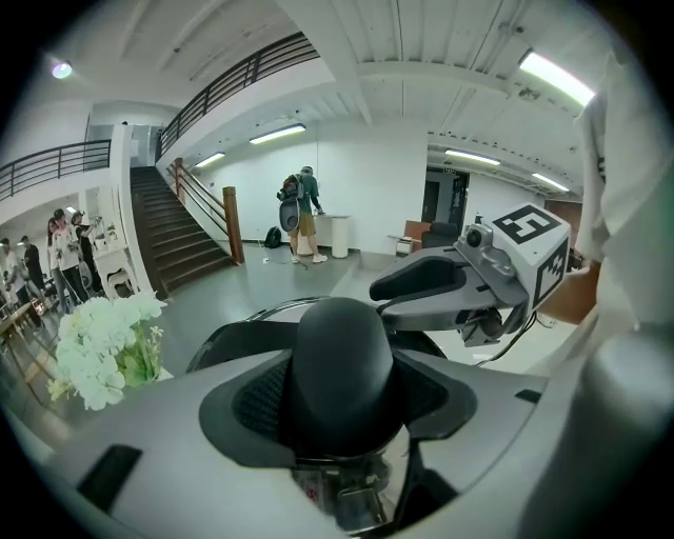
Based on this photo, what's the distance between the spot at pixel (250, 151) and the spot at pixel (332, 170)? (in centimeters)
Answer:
220.9
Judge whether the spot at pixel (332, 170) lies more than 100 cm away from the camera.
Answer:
Yep.
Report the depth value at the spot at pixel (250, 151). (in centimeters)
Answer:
292.6
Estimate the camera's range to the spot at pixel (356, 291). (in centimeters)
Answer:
234.5
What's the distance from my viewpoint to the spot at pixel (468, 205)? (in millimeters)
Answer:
4024
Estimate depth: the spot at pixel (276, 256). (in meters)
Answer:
2.854
